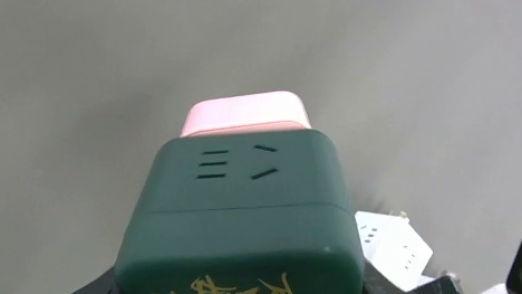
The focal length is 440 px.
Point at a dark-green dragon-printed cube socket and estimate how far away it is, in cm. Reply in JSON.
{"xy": [241, 262], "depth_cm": 9.7}
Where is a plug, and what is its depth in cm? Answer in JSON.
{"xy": [392, 245], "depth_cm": 38.1}
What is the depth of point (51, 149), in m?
0.299
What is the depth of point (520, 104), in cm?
55.8
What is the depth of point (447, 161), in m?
0.497
